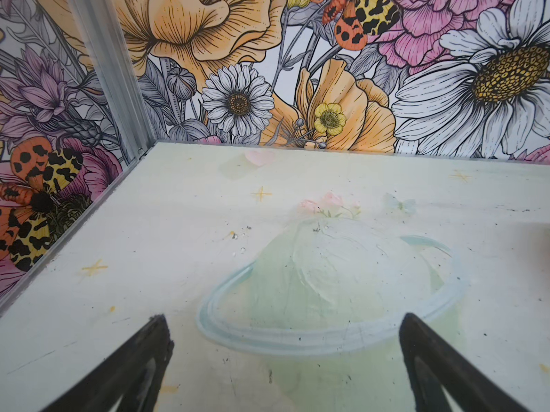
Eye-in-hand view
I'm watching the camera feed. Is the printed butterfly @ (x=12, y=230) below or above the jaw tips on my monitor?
above
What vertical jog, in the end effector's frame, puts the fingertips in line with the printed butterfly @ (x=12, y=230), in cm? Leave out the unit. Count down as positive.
6.4
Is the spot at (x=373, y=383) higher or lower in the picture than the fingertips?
lower
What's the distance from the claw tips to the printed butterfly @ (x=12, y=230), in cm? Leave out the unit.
35.8
